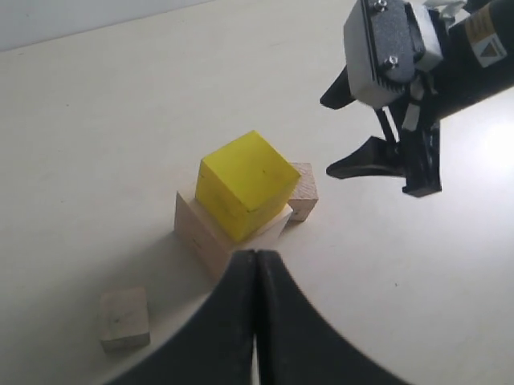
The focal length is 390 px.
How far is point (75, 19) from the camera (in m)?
0.563
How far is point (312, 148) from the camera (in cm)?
53.5
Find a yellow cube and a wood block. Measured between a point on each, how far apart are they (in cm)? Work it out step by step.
Yellow cube: at (246, 182), depth ≈ 31.3 cm
Wood block: at (124, 309), depth ≈ 33.8 cm
Difference across the image ≈ 15.0 cm
Depth difference = 33.8 - 31.3 = 2.5 cm
Straight-line distance = √(difference across the image² + depth difference²) = √(15.0² + 2.5²) = 15.2 cm
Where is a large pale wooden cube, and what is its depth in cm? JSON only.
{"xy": [197, 228], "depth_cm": 37.0}
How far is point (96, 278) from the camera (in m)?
0.386
